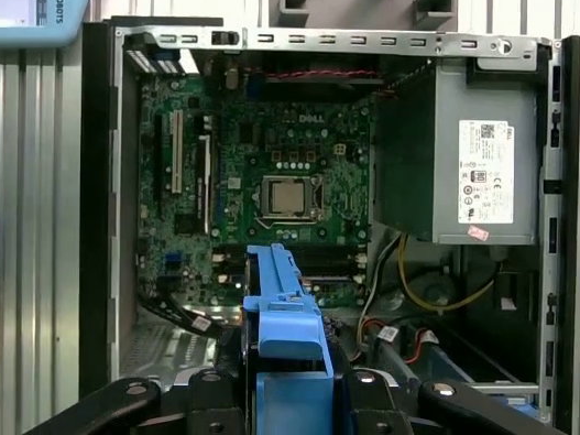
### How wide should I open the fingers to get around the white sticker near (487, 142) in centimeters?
4.1

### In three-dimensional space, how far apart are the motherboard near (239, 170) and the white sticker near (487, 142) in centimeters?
23.5

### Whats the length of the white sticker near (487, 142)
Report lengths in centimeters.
7.6

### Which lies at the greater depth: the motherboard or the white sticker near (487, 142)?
motherboard

